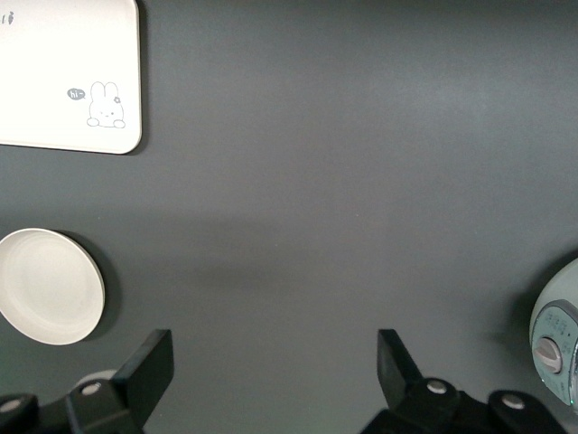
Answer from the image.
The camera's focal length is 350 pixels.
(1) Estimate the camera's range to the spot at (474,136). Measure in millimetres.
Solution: 451 millimetres
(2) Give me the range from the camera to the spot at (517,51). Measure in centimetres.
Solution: 42.4 centimetres
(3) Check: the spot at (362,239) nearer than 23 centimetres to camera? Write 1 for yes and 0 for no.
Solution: 0
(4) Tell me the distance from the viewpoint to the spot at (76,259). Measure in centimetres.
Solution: 55.7 centimetres
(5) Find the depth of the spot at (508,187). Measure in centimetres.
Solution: 46.0 centimetres
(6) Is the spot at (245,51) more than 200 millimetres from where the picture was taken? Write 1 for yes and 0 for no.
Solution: 1
